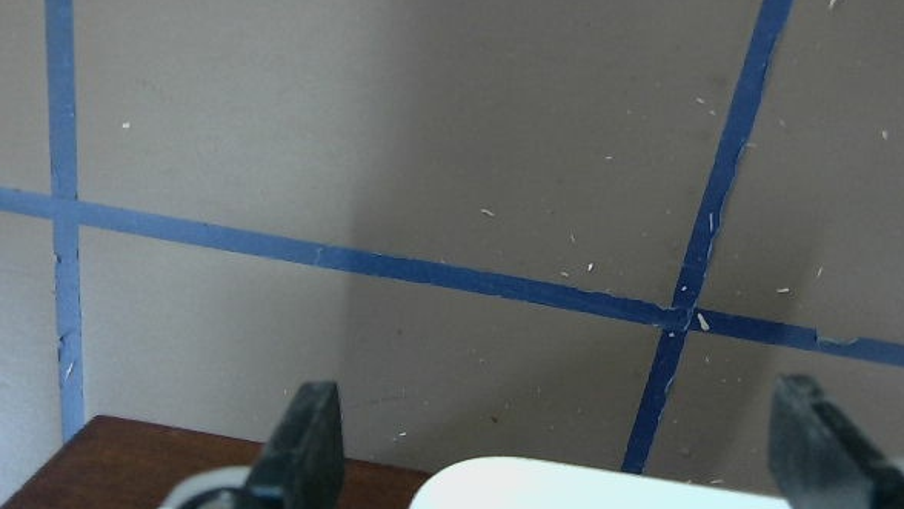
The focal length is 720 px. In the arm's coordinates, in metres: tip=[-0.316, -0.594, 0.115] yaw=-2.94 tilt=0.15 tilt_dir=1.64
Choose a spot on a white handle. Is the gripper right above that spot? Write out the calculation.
White handle: at (486, 497)
Going straight down, the gripper lands at: (547, 210)
Offset right in the picture ~ -0.015 m
Offset up in the picture ~ -0.031 m
Picture right, in the arm's axes = (cos(yaw), sin(yaw)) = (cos(-2.94), sin(-2.94)) = (-0.980, -0.200)
Picture up, in the arm's axes = (-sin(yaw), cos(yaw)) = (0.200, -0.980)
Move = offset right * picture right + offset up * picture up = -0.015 * (-0.980, -0.200) + (-0.031) * (0.200, -0.980) = (0.008, 0.033) m
Target = tip + move = (-0.316, -0.594) + (0.008, 0.033) = (-0.308, -0.561) m
Length of the move = sqrt(0.008**2 + 0.033**2) = 0.034 m
Lined up (within 0.02 m)? 0.034 >= 0.02, so no
